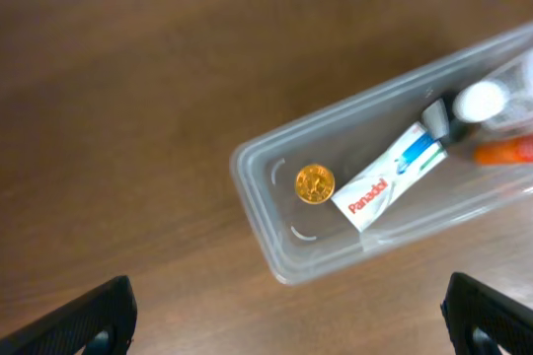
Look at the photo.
Vertically, in the gripper's view, how far is the white cap at 482,100 from the jaws' center line, in meters?
Up by 0.017 m.
How much farther forward along the gripper's pointing direction is the container at 313,243 than the fingertips, in meters?
0.234 m.
How far left or right of the fingertips is the white cap at 482,100, in meters?
Right by 0.150 m.
